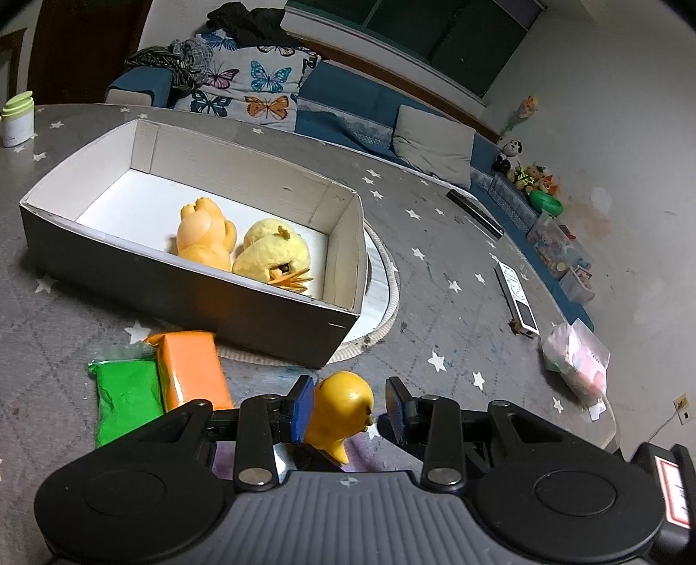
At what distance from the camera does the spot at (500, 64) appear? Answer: 2.237m.
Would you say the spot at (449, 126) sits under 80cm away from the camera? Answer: No
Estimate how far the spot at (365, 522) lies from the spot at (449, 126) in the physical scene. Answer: approx 2.279m
